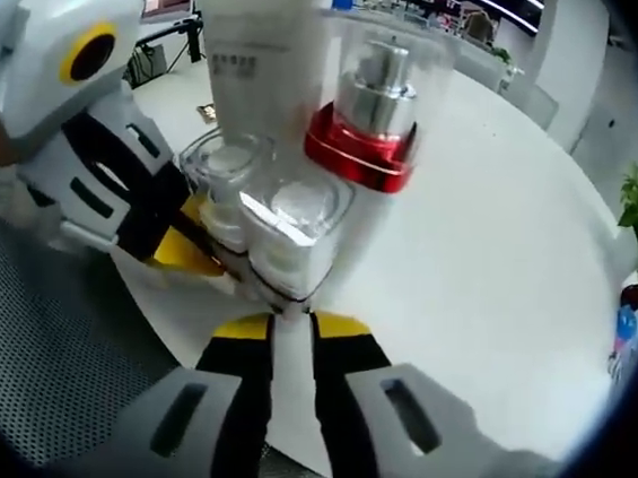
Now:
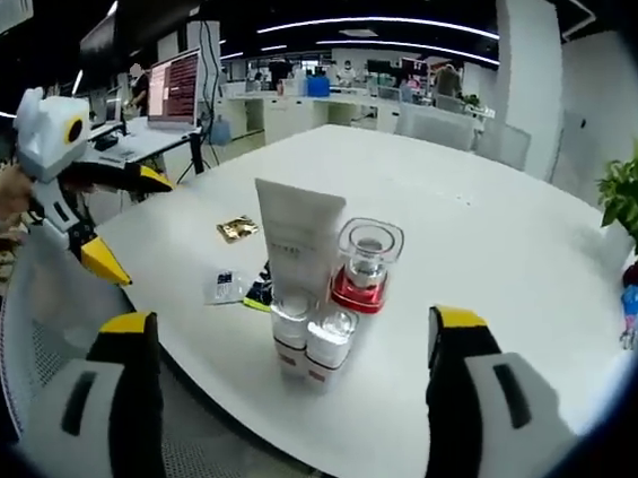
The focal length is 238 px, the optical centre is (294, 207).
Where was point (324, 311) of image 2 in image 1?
[284, 166]
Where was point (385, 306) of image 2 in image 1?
[390, 218]
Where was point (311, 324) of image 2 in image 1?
[248, 191]
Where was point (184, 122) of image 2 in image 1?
[179, 11]
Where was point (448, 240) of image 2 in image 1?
[471, 162]
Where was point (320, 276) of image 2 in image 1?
[288, 108]
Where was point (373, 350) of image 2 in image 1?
[367, 276]
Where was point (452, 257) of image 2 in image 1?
[474, 181]
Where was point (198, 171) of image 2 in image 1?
[193, 60]
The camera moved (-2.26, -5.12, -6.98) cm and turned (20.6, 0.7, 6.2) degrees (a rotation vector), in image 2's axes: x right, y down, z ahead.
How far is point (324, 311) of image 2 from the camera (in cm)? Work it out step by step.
In image 1: (284, 166)
Lens distortion: too large to triangulate
Depth ~ 14.1 cm
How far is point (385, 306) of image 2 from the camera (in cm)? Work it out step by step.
In image 1: (390, 218)
Lens distortion: too large to triangulate
Depth ~ 26.6 cm
